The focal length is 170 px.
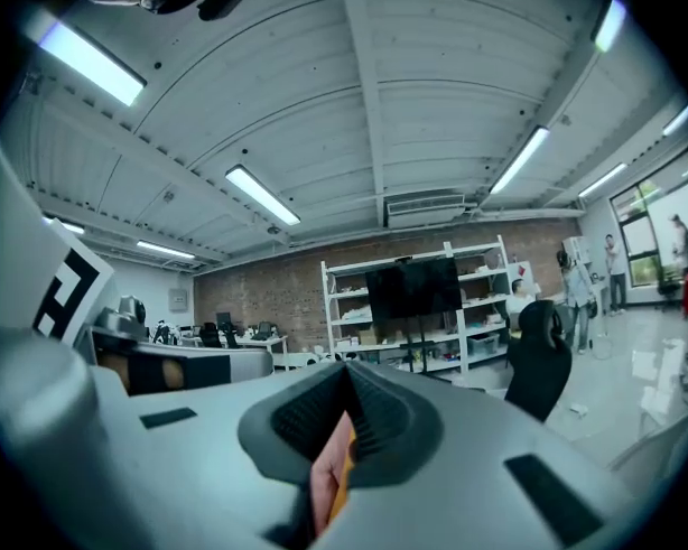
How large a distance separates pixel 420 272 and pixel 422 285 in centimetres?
16.6

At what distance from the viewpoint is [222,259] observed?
151.37 inches

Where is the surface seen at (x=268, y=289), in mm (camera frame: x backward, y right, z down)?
(-3617, -1699, 327)

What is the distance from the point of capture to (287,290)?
3518 millimetres

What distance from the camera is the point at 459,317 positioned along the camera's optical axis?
212.7cm

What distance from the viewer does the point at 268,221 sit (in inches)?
113.37

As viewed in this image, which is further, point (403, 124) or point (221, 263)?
point (221, 263)

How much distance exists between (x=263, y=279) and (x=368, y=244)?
2.45 m

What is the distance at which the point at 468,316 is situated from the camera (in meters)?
2.59

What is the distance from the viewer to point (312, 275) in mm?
3454

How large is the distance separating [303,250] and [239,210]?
159.5cm

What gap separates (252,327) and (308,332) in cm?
131.2

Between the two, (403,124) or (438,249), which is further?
(438,249)

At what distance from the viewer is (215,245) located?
3.41 metres

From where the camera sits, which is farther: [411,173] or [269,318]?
[269,318]

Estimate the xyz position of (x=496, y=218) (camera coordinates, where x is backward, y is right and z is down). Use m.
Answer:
(-2.575, 3.033, -1.122)

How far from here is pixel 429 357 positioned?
241.5 centimetres

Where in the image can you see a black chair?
(538, 369)
